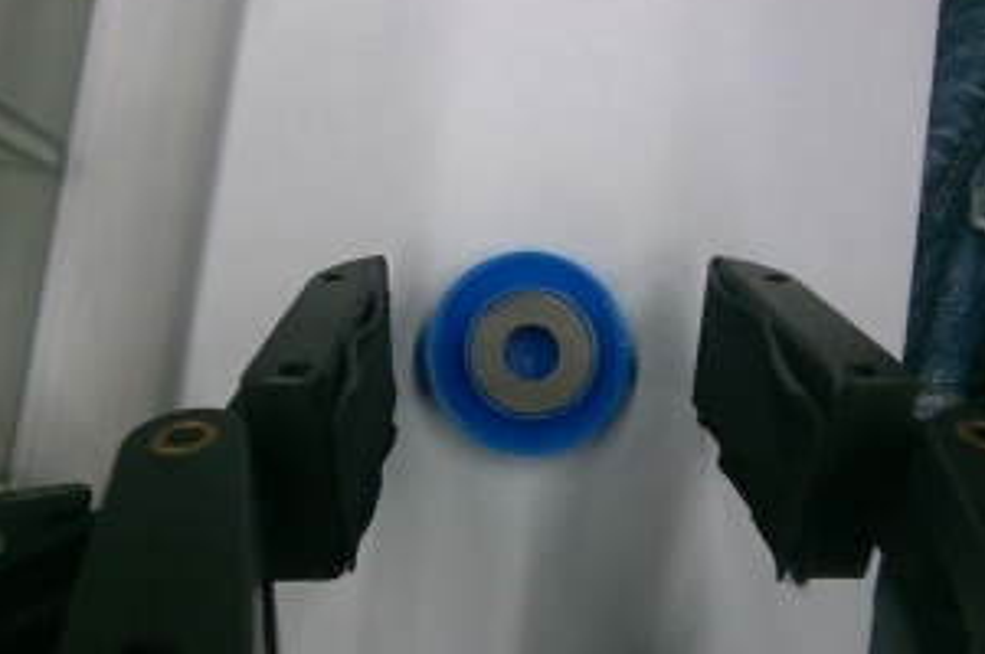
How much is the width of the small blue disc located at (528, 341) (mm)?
About 30 millimetres.
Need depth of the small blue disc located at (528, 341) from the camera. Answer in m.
Somewhere near 0.105 metres.
